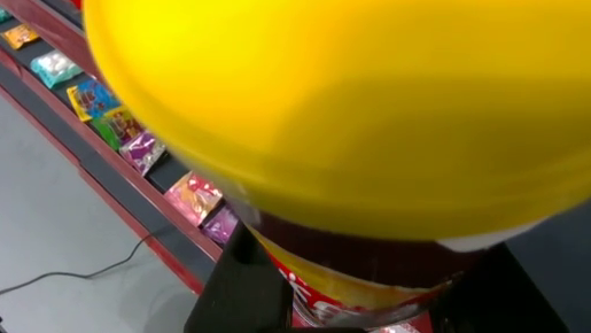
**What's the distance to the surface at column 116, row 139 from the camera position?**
I'd estimate 0.902 metres.

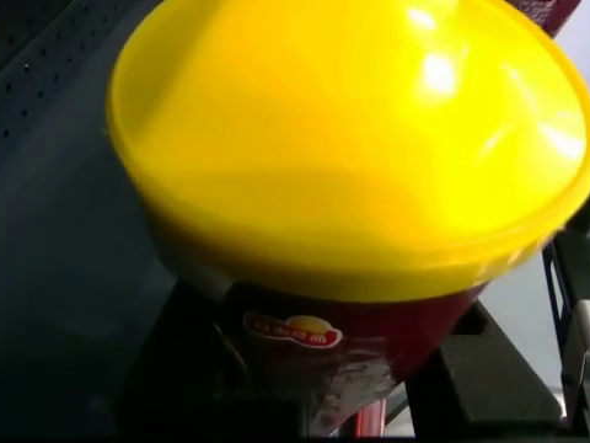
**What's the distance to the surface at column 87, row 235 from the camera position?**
I'd estimate 0.281 metres.

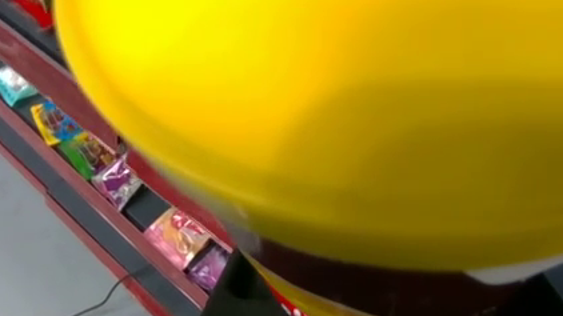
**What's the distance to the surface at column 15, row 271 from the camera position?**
I'd estimate 1.382 metres.

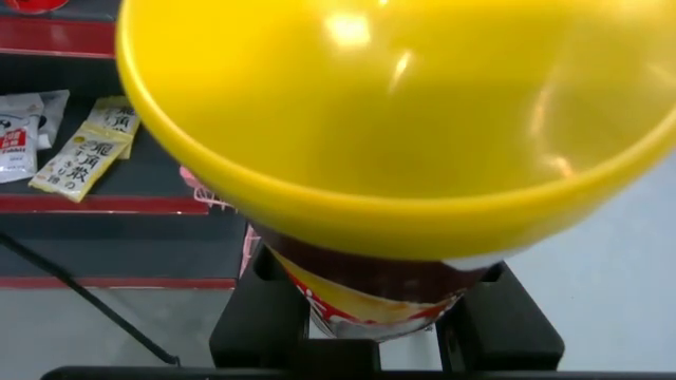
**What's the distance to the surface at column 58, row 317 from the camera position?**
I'd estimate 1.104 metres.

